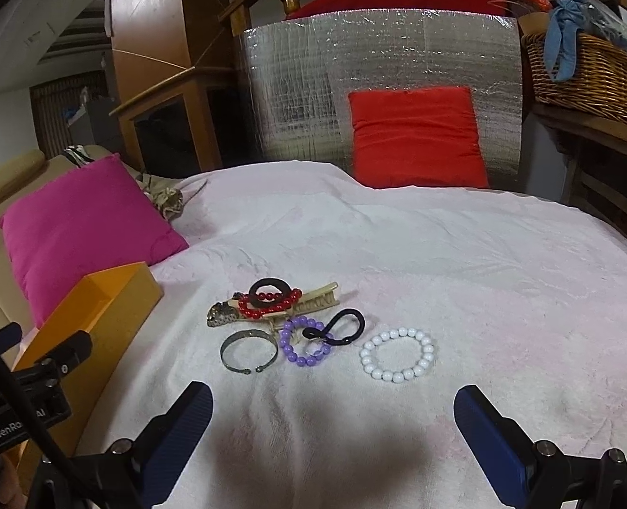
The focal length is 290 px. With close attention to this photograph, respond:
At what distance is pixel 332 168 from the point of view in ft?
2.352

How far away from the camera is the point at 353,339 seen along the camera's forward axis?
0.897 feet

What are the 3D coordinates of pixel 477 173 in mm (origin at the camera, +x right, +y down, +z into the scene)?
(465, -252, 732)

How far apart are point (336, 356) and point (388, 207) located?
0.361m

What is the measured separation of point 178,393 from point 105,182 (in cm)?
54.9

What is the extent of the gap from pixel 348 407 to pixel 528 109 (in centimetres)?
110.8

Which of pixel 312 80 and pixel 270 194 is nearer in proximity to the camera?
pixel 270 194

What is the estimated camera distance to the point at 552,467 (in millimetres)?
40

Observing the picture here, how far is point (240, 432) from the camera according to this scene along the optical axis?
20.4 centimetres

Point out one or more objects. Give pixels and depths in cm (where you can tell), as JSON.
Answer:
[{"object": "white bead bracelet", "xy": [396, 355]}, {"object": "black hair tie", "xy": [337, 328]}, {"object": "wicker basket", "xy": [593, 78]}, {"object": "metal bangle", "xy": [248, 351]}, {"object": "beige hair clip", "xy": [317, 300], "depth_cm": 31.8}, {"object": "silver foil panel", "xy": [374, 83], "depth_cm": 86.3}]

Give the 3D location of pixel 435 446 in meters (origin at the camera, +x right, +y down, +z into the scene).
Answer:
(0.087, 0.135, 0.164)

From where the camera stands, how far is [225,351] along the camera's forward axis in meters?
0.292

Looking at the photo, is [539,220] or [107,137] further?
[107,137]

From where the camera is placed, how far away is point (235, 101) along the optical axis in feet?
3.268

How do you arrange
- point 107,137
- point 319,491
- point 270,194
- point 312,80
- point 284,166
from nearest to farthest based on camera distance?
point 319,491 < point 270,194 < point 284,166 < point 312,80 < point 107,137

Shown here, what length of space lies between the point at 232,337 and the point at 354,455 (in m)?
0.186

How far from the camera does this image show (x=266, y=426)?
0.206m

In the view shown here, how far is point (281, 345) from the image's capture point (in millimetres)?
272
